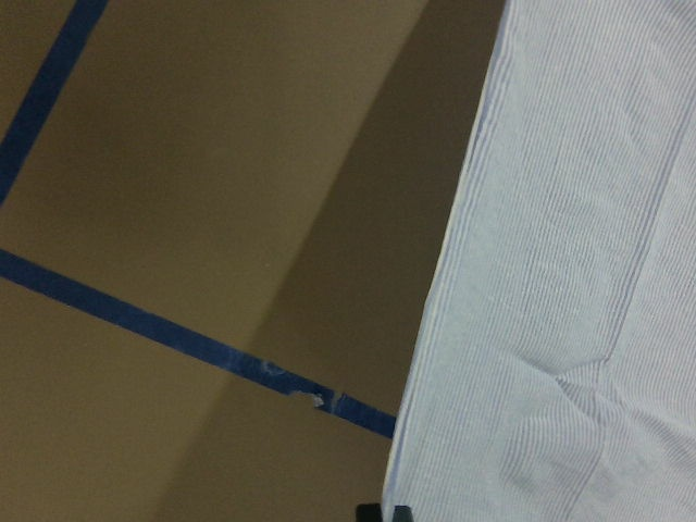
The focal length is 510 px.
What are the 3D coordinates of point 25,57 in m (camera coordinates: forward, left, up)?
(0.188, 0.121, 0.077)

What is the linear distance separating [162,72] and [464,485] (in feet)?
0.701

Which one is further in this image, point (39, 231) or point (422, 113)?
point (422, 113)

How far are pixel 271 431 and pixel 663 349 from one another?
0.615 ft

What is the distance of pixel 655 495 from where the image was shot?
0.792 feet

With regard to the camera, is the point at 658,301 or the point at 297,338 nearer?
the point at 297,338

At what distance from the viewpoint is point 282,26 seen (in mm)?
208

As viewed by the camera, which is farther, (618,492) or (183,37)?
(618,492)

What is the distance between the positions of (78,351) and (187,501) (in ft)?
0.250

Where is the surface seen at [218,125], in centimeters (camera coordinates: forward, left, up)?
(20.6, 5.3, 5.6)

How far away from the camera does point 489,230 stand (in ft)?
0.744

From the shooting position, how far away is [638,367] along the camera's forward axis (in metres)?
0.238

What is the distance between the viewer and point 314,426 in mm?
221

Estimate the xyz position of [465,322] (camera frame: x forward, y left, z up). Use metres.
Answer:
(0.223, -0.052, -0.026)

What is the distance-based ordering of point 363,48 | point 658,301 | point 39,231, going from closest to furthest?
point 39,231, point 363,48, point 658,301

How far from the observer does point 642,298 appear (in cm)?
23.9

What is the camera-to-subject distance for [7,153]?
0.189 m

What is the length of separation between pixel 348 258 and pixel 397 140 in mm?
56

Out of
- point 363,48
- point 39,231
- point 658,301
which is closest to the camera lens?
point 39,231

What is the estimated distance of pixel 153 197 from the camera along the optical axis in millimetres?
202

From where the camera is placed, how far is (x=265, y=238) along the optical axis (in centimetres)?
21.3

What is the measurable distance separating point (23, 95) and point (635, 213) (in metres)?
0.265
